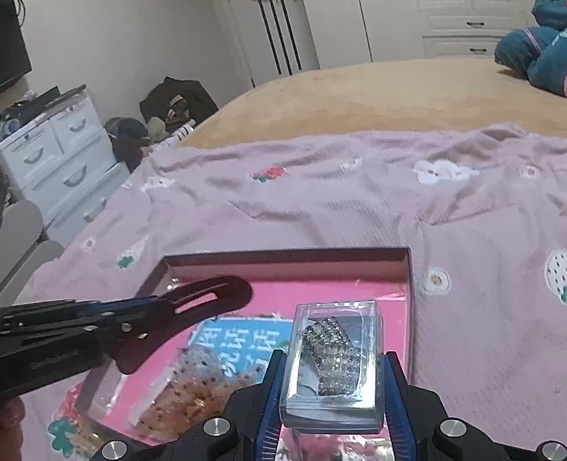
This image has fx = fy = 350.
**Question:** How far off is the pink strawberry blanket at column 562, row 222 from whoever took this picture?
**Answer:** 30.4 centimetres

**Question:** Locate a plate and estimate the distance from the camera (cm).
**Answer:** Not in view

